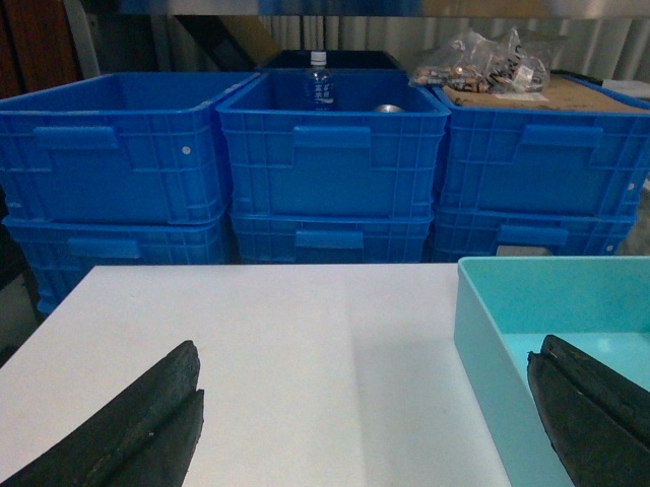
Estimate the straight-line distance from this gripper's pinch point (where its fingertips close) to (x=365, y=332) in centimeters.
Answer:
38.4

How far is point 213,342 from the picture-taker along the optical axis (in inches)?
18.33

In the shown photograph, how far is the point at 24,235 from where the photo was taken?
0.603 metres

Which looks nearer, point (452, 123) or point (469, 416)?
point (469, 416)

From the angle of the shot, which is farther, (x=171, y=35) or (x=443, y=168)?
(x=171, y=35)

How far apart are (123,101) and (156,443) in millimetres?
943

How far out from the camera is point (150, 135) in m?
0.522

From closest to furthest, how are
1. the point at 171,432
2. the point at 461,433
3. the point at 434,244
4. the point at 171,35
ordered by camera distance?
1. the point at 171,432
2. the point at 461,433
3. the point at 434,244
4. the point at 171,35

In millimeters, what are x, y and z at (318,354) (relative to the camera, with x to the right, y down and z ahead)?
(-17, 110, 447)

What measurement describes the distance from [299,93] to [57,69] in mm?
499

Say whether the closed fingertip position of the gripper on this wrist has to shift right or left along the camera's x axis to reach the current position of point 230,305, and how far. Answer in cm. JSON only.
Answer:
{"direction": "left", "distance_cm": 14.0}

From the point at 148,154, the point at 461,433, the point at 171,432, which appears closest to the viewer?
the point at 171,432

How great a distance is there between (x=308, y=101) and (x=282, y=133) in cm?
33.3

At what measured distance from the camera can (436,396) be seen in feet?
1.296

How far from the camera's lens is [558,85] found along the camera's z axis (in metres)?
0.815

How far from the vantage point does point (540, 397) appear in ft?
0.327

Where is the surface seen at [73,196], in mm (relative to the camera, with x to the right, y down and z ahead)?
(-364, -81, 573)

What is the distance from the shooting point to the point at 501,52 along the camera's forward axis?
761 mm

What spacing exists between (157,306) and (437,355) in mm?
344

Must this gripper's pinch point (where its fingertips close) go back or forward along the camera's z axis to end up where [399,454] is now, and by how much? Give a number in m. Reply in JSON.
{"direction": "forward", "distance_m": 0.243}

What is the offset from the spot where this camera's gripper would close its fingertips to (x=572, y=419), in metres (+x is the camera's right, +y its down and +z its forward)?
(0.041, 0.012, -0.015)

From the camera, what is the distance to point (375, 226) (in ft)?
2.050

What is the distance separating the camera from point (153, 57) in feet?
3.733

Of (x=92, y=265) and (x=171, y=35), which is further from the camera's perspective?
(x=171, y=35)

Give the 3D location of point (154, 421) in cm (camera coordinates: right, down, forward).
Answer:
(-3.6, 3.4, 8.3)

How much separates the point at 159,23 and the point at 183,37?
16.4 cm

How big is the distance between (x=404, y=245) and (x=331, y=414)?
0.329 metres
